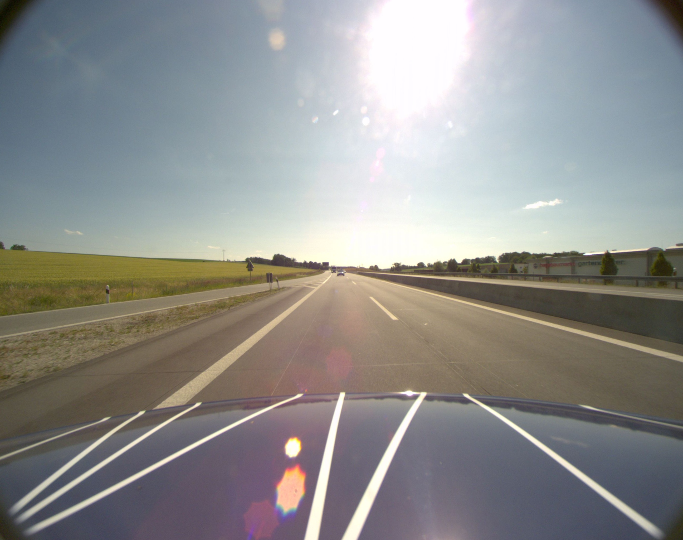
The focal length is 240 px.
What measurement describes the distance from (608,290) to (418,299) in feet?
43.9

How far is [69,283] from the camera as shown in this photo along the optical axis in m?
23.9

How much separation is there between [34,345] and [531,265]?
330 ft

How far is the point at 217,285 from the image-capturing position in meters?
25.7

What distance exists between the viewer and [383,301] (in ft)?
39.3

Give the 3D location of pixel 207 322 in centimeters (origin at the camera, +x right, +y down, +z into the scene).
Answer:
(-464, 170, 821)

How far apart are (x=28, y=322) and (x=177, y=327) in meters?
6.44

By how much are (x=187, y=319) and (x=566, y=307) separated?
480 inches

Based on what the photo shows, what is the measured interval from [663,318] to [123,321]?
14508 mm

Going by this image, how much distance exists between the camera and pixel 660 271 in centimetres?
3917

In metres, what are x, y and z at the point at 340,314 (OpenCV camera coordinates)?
(-0.08, 1.54, 8.87)

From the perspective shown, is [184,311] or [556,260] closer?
[184,311]

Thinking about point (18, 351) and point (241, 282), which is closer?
point (18, 351)

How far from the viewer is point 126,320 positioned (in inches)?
337

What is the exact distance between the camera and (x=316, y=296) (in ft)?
49.6

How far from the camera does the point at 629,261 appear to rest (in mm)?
51506

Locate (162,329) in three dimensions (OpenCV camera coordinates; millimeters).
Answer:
(-5488, 1730, 7290)

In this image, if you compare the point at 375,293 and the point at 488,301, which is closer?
the point at 488,301

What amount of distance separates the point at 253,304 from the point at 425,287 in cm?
1221

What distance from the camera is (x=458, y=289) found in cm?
1296

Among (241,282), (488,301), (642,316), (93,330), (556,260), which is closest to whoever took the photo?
(642,316)

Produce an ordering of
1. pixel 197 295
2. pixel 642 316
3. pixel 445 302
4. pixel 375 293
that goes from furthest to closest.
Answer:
pixel 197 295
pixel 375 293
pixel 445 302
pixel 642 316

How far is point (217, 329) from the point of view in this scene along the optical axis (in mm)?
7187
